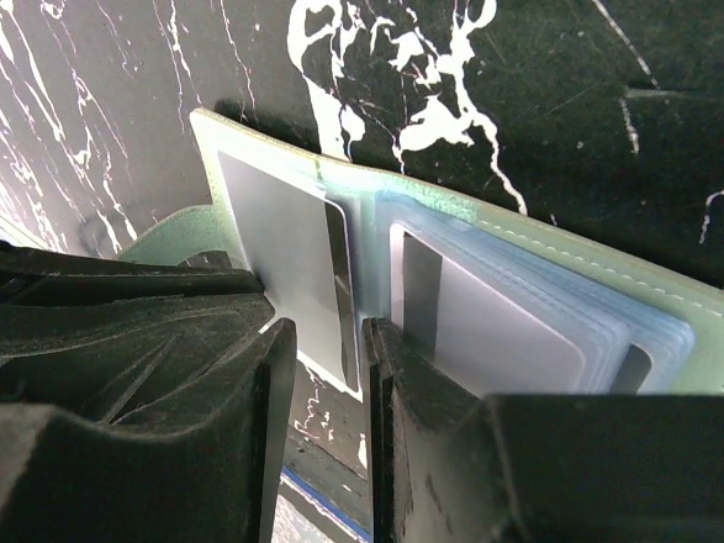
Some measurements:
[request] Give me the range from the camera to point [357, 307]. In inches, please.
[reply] 5.9 in
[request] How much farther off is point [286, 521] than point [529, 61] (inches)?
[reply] 12.9 in
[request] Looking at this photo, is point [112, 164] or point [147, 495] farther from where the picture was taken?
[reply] point [112, 164]
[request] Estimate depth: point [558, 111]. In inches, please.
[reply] 3.5 in
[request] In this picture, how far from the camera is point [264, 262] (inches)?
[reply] 6.9 in
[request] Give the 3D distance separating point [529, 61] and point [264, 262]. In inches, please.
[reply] 4.5 in
